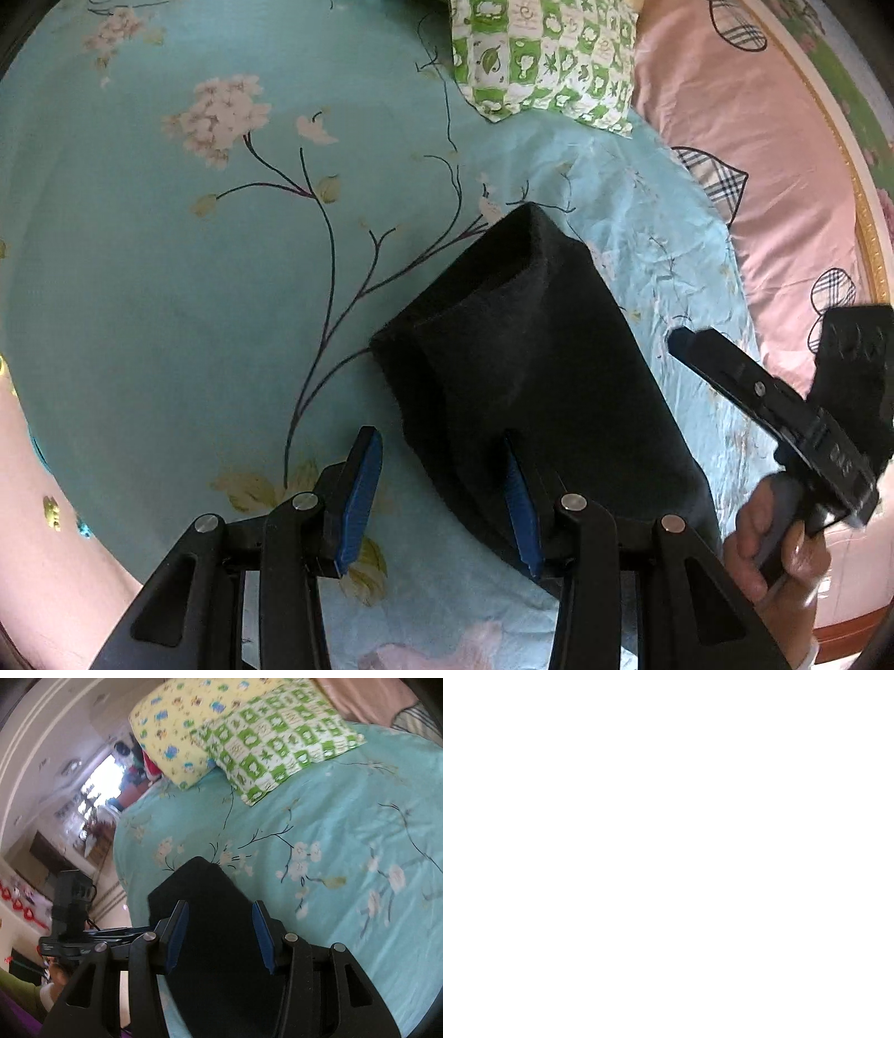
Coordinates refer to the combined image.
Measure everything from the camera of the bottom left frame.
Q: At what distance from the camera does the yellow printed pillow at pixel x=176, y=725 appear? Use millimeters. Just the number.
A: 294
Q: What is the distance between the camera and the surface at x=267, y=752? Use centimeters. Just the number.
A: 26
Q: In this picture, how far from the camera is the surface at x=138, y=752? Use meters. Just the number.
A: 1.83
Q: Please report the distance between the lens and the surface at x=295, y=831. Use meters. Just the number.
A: 0.21
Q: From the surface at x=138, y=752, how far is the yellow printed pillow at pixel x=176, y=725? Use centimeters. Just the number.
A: 220
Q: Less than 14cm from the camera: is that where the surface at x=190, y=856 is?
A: No.
